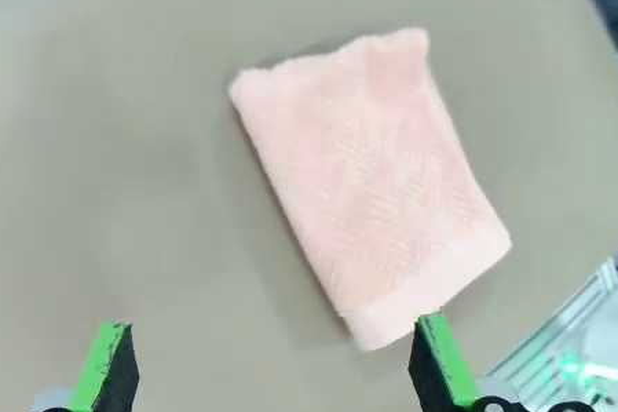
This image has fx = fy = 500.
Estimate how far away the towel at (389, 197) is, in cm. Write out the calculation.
True span ≈ 24.8 cm
Edge pixels: (324, 56), (440, 307)
Span in pixels = √((440 - 324)² + (307 - 56)²) = 277 px
Depth = focal length · true span / span in pixels = 500 · 24.8 / 277 = 44.8 cm
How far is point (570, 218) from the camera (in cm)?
58.2
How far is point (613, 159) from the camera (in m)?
0.64
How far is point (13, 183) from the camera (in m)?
0.39
